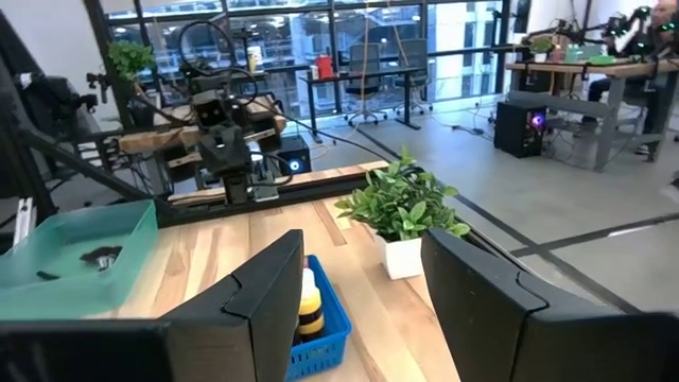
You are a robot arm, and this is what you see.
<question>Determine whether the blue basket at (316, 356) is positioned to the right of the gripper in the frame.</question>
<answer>No.</answer>
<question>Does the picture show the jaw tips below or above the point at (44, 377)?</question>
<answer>The jaw tips appear above the point at (44, 377) in the picture.</answer>
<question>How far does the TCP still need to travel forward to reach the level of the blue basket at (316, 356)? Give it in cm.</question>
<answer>Close to 17.2cm.</answer>
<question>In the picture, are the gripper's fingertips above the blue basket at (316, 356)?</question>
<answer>Yes.</answer>
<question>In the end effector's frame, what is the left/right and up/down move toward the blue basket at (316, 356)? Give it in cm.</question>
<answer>It's 3.3cm left and 22.4cm down.</answer>
